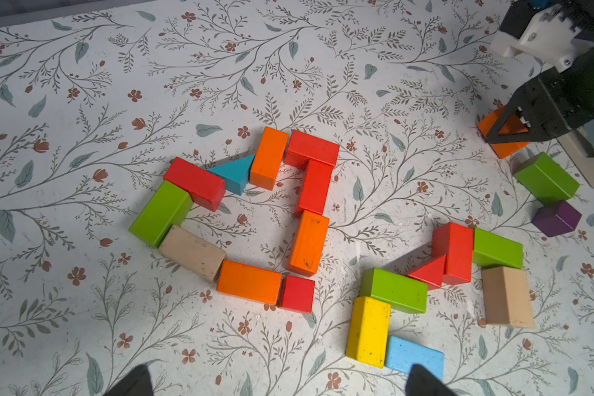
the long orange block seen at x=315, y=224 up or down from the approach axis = down
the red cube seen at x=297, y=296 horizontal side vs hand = right
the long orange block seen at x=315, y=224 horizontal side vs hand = right
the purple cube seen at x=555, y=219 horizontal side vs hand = right
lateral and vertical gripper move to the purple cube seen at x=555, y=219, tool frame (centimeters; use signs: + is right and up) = [34.8, -4.8]
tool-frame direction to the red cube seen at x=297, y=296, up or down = down
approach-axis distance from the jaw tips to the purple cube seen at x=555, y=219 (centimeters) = 23.3
